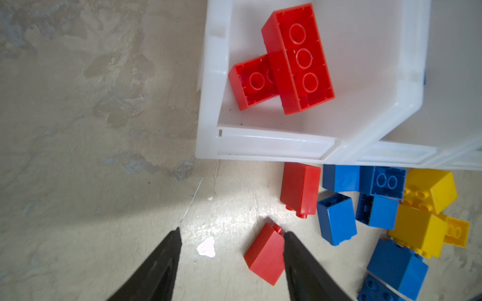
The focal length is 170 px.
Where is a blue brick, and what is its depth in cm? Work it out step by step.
Pixel: (335, 207)
Edges: (319, 222), (354, 216)
Apparent size = sqrt((354 - 319)^2 + (222 - 216)^2) = 36 px
Actual size: about 3.6 cm
Distance from the camera = focal length * actual size / apparent size = 170 * 3.6 / 36 = 17.0 cm
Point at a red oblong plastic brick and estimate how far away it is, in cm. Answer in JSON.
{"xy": [251, 79], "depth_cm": 13.6}
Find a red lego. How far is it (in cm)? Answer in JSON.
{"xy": [290, 28], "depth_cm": 11.7}
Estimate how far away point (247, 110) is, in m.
0.157
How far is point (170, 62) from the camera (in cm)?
14.0
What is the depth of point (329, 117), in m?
0.144
